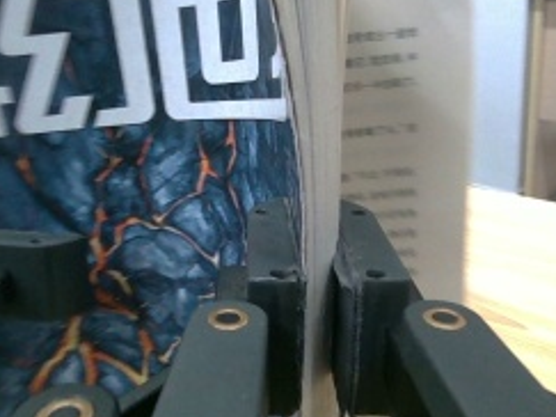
Less than 50 mm between the lens and point (323, 342)?
Options: Yes | No
No
Which is nearest the camera out of point (264, 282) and point (554, 370)?
Options: point (554, 370) | point (264, 282)
point (264, 282)
Estimate the distance from the camera to point (380, 351).
Options: 76 mm | 136 mm | 243 mm | 43 mm
76 mm
Next: point (506, 189) or point (472, 344), which is closer to the camera?
Options: point (472, 344) | point (506, 189)
point (472, 344)
